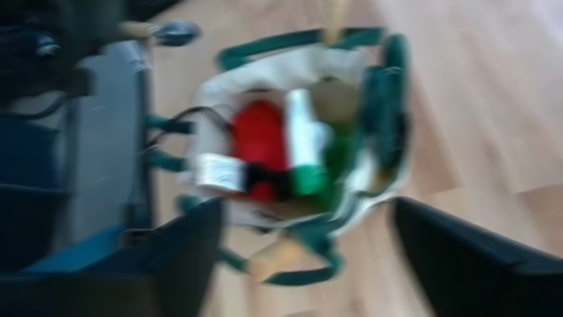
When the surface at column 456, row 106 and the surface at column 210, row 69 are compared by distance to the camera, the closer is the surface at column 456, row 106.
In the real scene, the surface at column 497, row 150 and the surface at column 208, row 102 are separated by 11.6 in, point to point.
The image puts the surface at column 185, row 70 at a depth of 19.0 in.
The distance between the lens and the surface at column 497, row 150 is 11.4 in.
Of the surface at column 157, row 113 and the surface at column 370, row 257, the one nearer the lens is the surface at column 370, row 257.
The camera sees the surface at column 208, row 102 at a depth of 10.5 in.
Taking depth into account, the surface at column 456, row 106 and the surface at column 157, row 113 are 17.4 in apart.
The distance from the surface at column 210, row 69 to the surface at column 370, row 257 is 14.4 in.
